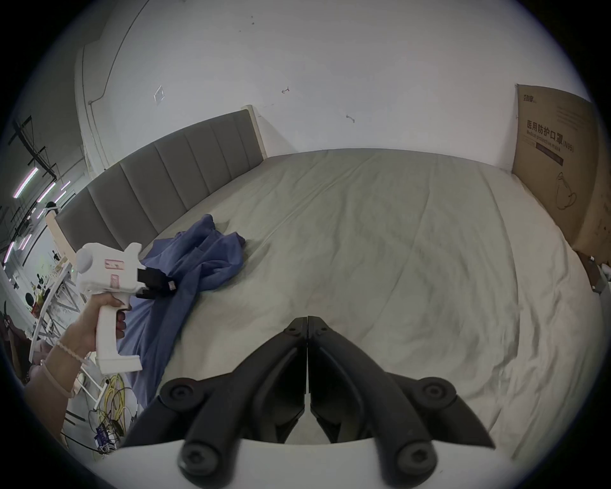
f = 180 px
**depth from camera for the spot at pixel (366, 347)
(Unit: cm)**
Approx. 18.2 cm

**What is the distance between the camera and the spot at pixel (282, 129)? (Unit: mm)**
Approx. 942 mm

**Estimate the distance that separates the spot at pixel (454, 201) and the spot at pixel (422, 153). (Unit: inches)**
Approx. 18.2 in

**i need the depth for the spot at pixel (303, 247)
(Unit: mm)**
Approx. 336 mm

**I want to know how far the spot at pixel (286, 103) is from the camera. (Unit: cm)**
Approx. 81.5 cm

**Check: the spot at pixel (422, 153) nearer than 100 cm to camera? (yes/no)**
Yes

